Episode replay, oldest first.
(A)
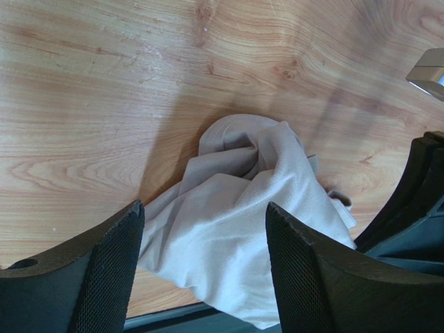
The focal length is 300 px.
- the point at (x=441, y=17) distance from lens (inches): 13
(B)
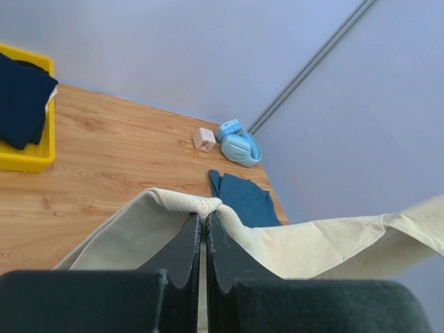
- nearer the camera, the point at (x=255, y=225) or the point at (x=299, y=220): point at (x=255, y=225)
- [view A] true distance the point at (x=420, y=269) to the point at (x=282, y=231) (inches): 6
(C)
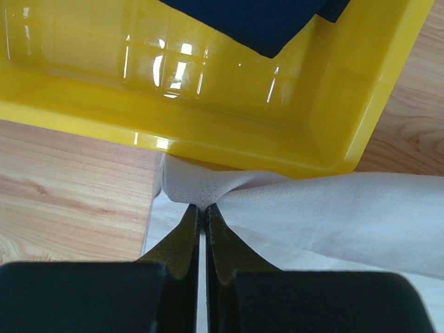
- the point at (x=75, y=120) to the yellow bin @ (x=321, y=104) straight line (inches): 6
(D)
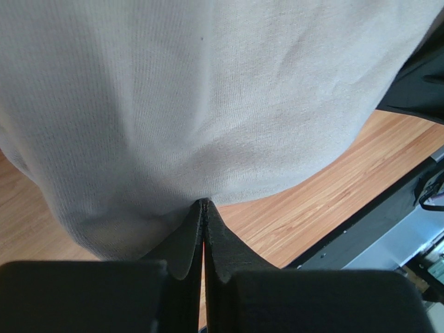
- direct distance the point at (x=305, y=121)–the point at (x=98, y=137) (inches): 4
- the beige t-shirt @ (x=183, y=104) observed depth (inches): 5
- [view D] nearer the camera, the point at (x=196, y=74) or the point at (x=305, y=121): point at (x=196, y=74)
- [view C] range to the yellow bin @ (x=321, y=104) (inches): 8
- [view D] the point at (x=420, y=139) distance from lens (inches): 13
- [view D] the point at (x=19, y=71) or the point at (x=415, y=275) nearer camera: point at (x=19, y=71)
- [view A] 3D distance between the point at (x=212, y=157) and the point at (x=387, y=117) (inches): 10
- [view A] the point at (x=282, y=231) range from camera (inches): 5
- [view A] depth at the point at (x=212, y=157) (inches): 9
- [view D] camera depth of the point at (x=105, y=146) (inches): 4
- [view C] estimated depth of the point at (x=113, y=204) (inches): 10
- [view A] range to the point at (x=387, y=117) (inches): 14
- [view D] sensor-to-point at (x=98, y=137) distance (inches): 4
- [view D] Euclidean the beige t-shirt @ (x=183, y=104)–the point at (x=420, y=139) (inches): 12
